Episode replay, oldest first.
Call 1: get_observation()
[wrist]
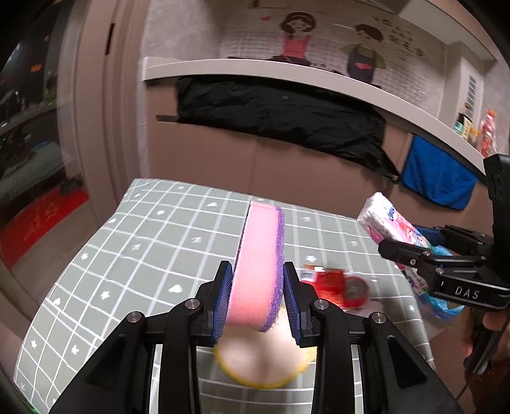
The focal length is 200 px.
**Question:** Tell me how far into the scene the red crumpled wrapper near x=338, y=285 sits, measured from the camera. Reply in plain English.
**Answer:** In camera coordinates, the red crumpled wrapper near x=338, y=285 has a depth of 24.2 centimeters.

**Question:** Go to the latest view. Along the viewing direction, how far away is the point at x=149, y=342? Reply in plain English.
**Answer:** The distance from the camera to the point at x=149, y=342 is 6.1 centimeters.

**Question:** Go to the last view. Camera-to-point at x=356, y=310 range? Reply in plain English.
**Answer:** Looking through the camera, the point at x=356, y=310 is about 21.7 centimeters away.

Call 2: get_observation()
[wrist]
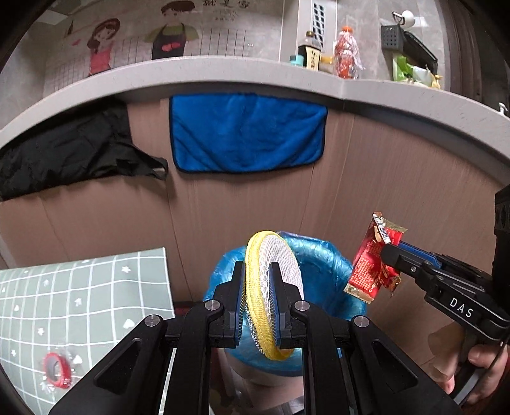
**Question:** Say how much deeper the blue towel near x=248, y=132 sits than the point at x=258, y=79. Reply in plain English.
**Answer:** From the camera, the blue towel near x=248, y=132 is more distant than the point at x=258, y=79 by 6.6 centimeters.

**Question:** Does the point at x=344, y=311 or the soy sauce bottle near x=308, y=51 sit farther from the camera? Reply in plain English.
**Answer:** Comparing the point at x=344, y=311 with the soy sauce bottle near x=308, y=51, the object at greater depth is the soy sauce bottle near x=308, y=51.

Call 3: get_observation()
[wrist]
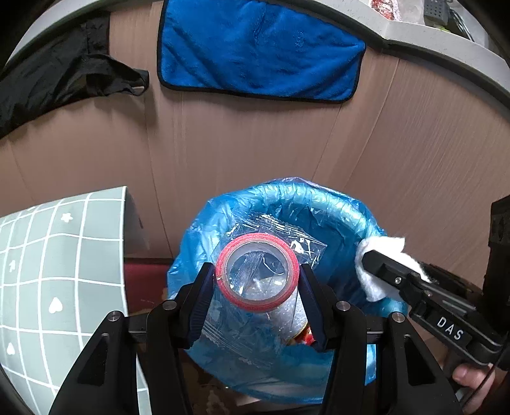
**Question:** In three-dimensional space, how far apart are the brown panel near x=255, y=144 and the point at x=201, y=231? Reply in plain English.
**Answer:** The straight-line distance between the brown panel near x=255, y=144 and the point at x=201, y=231 is 24.2 centimeters.

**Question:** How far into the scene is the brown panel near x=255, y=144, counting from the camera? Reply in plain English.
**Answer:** Measured from the camera, the brown panel near x=255, y=144 is 35.3 centimeters away.

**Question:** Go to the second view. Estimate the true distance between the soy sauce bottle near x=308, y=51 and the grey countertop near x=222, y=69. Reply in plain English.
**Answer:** Measured in 3D, the distance from the soy sauce bottle near x=308, y=51 to the grey countertop near x=222, y=69 is 48.5 centimeters.

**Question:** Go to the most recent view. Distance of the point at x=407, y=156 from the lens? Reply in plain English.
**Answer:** Seen from the camera, the point at x=407, y=156 lies at a depth of 24.1 centimeters.

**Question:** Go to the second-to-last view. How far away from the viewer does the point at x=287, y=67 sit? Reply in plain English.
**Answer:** The point at x=287, y=67 has a depth from the camera of 30.9 centimeters.

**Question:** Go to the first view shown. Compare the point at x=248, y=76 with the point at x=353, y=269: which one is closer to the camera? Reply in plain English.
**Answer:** Comparing how far the point at x=248, y=76 and the point at x=353, y=269 are from the camera, the nearer is the point at x=353, y=269.

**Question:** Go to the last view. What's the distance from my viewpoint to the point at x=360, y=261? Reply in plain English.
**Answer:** The picture puts the point at x=360, y=261 at a depth of 14.2 centimeters.

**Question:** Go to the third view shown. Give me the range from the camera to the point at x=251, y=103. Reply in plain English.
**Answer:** The point at x=251, y=103 appears at a camera distance of 29.3 centimeters.

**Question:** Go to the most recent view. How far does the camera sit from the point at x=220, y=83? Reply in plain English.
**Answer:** From where the picture was taken, the point at x=220, y=83 is about 24.5 centimeters away.

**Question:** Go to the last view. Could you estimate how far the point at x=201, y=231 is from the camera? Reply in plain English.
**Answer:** The range from the camera to the point at x=201, y=231 is 16.8 centimeters.

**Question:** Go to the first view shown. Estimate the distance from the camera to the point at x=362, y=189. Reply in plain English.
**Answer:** The scene depth at the point at x=362, y=189 is 54.2 centimeters.

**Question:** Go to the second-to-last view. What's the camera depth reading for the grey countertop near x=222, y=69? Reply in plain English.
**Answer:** The z-distance from the camera to the grey countertop near x=222, y=69 is 28.7 centimeters.

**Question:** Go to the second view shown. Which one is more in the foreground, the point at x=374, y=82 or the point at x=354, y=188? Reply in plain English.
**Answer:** Out of the point at x=374, y=82 and the point at x=354, y=188, closest to the camera is the point at x=374, y=82.

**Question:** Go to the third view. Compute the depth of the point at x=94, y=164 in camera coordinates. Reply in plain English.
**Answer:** Along the camera's viewing axis, the point at x=94, y=164 is 28.7 centimeters out.

